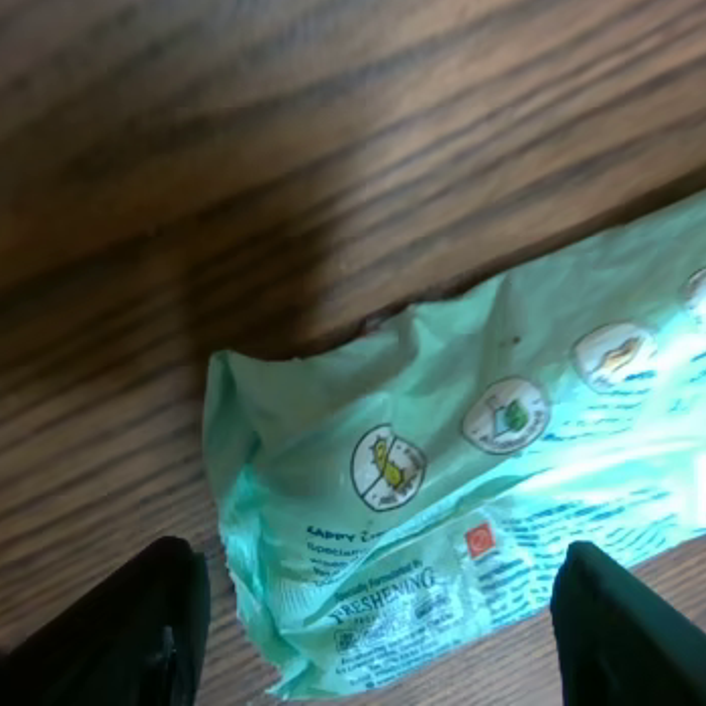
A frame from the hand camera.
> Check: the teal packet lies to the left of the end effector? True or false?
false
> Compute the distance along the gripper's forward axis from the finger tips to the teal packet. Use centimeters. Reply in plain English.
Around 2cm forward.
